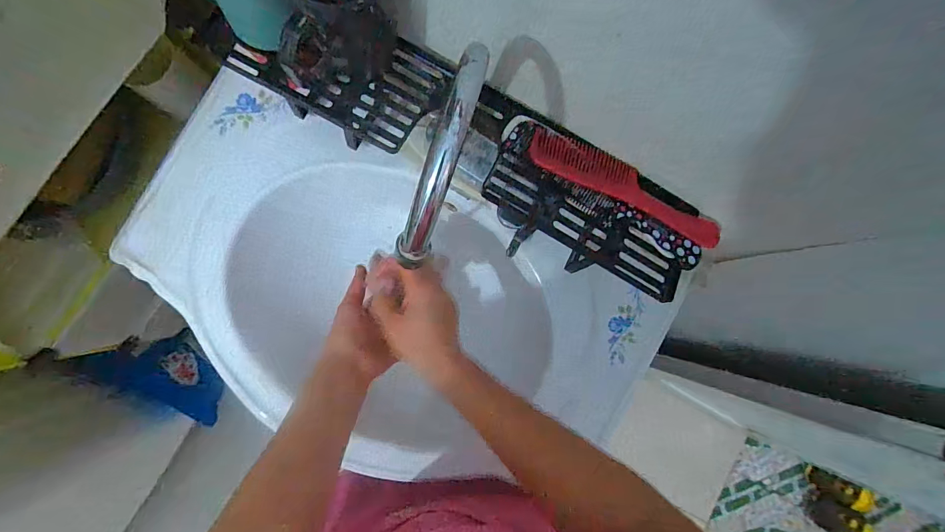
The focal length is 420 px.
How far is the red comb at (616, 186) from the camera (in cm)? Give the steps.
Edge pixels: (531, 139), (719, 232)
True span ~ 20.4 cm
Span in pixels = sqrt((719 - 531)**2 + (232 - 139)**2) = 210 px
Depth = focal length * true span / span in pixels = 420 * 20.4 / 210 = 40.8 cm
